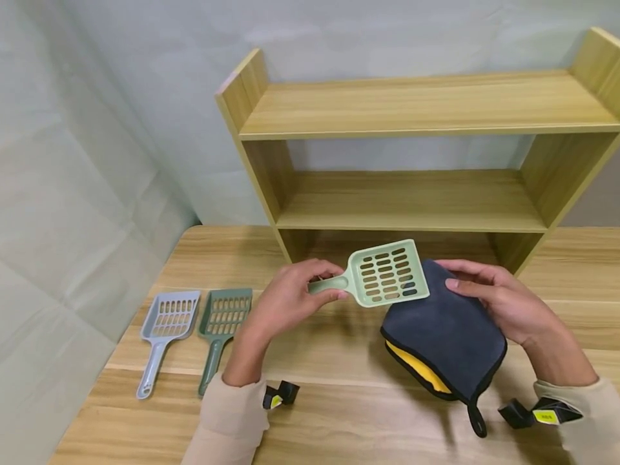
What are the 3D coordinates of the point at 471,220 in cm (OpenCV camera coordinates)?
(24.5, -2.1, 44.2)

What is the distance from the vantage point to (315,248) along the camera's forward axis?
2.139 ft

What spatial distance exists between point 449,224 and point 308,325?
30.3cm

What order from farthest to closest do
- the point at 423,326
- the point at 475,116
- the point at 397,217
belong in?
the point at 397,217
the point at 423,326
the point at 475,116

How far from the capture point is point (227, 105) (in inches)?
13.18

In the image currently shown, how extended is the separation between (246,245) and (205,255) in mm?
90

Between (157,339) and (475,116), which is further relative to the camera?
(157,339)

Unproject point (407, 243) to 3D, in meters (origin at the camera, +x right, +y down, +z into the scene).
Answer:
(0.133, 0.016, 0.405)

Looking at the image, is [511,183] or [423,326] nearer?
[423,326]

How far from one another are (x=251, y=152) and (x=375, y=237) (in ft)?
1.17

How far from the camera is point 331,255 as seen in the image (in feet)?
2.07

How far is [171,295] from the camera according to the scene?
60.9 cm

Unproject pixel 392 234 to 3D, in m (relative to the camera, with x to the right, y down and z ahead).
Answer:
(0.178, 0.005, 0.643)

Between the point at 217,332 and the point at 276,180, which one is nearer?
the point at 276,180

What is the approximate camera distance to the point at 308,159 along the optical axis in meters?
0.55

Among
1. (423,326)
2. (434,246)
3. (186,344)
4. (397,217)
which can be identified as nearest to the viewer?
(423,326)

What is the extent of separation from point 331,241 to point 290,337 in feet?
0.77

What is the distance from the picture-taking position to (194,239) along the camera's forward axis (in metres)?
0.74

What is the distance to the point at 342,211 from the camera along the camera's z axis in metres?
0.48

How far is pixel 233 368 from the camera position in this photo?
35.7 cm

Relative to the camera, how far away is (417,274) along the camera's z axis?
0.39 metres

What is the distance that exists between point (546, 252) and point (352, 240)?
386mm

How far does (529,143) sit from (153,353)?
72.6 cm
